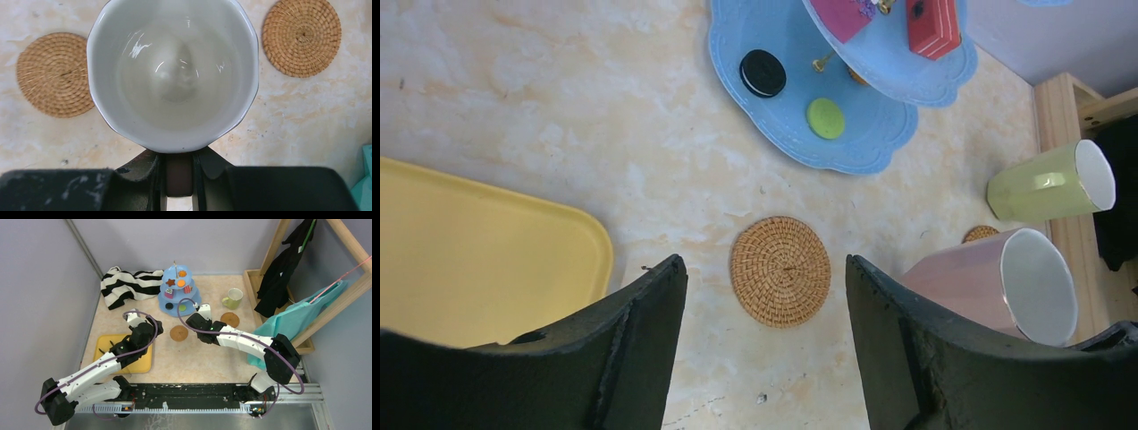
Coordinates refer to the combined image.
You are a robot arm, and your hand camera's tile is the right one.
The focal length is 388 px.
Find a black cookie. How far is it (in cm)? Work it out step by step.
Pixel: (762, 73)
Opposite edges: (745, 56), (780, 91)
Size in the image = sqrt((780 - 745)^2 + (91 - 56)^2) = 49 px
True size: about 4.6 cm
Depth = focal length * true size / size in the image = 388 * 4.6 / 49 = 36.4 cm
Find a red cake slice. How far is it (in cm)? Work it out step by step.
Pixel: (931, 25)
Opposite edges: (908, 30), (958, 26)
Size in the image = sqrt((958 - 908)^2 + (30 - 26)^2) = 50 px
True size: about 4.1 cm
Depth = focal length * true size / size in the image = 388 * 4.1 / 50 = 31.8 cm
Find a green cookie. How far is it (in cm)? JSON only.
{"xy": [825, 117], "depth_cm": 39.5}
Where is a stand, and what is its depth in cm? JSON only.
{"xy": [786, 125], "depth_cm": 37.9}
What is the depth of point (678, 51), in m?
0.347
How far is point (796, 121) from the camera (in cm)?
38.7
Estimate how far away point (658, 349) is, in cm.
11.0
